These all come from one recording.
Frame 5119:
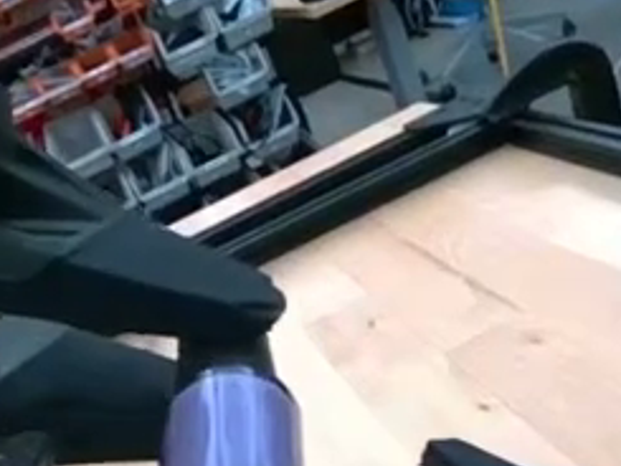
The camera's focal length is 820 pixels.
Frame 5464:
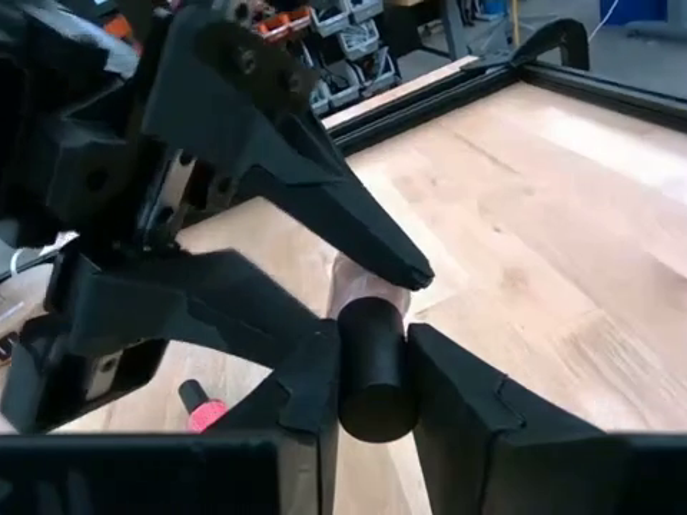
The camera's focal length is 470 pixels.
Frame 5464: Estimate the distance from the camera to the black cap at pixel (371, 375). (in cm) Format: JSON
{"value_cm": 9}
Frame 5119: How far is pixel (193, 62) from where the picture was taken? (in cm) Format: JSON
{"value_cm": 217}
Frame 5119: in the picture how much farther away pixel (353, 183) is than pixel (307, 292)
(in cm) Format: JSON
{"value_cm": 10}
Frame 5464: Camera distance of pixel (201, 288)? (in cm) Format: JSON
{"value_cm": 13}
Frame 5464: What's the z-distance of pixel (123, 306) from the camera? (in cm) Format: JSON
{"value_cm": 12}
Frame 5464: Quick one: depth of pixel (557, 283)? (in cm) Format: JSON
{"value_cm": 29}
